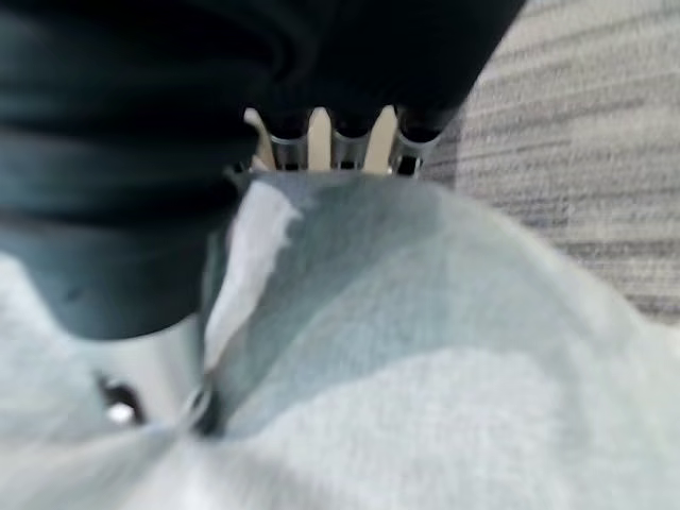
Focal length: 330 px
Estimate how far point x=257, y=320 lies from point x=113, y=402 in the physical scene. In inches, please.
1.8 in
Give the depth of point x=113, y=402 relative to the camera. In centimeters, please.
7.7 cm
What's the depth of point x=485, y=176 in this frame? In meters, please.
0.433 m
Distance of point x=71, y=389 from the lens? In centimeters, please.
11.0 cm
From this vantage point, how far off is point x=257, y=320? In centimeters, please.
11.3 cm
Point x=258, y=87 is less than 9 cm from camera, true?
yes
